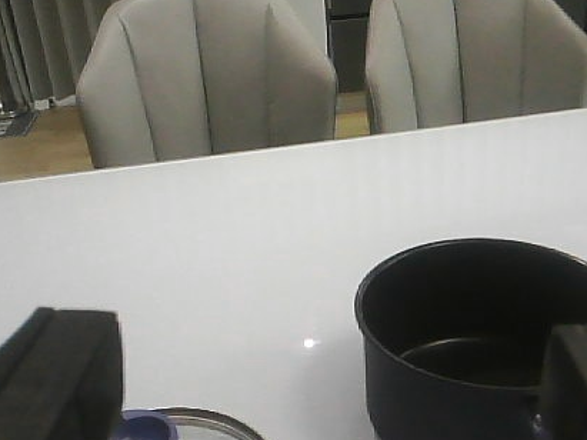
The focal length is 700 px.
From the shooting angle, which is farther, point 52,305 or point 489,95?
point 489,95

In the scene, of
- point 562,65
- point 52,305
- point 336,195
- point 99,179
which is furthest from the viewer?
point 562,65

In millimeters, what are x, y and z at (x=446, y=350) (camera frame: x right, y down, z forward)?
(114, 98, 521)

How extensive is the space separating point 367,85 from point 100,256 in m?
0.759

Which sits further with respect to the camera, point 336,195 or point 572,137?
point 572,137

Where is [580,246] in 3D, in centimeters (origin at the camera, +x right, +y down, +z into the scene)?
(27.7, 2.6, 66.4)

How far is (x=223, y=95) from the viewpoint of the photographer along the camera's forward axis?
1.428 m

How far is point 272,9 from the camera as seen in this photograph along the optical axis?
4.561 feet

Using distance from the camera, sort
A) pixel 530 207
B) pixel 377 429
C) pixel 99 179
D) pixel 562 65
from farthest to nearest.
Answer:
pixel 562 65 → pixel 99 179 → pixel 530 207 → pixel 377 429

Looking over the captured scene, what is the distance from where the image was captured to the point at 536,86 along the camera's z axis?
1.423m

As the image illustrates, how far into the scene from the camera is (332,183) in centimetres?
84.4

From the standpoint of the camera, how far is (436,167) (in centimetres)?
86.5

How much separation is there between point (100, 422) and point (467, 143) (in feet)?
2.892

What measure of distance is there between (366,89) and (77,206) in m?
0.680

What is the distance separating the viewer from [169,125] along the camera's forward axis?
1.408 metres

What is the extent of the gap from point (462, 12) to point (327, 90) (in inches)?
14.06

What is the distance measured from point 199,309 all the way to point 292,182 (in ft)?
0.921

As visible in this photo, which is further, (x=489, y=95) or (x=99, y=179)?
(x=489, y=95)

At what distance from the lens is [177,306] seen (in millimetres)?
627

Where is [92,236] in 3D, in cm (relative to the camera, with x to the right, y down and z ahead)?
(-21.4, 1.7, 76.4)

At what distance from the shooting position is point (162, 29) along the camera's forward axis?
138.3cm

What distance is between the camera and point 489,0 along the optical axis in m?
1.430

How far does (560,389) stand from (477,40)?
4.745 feet
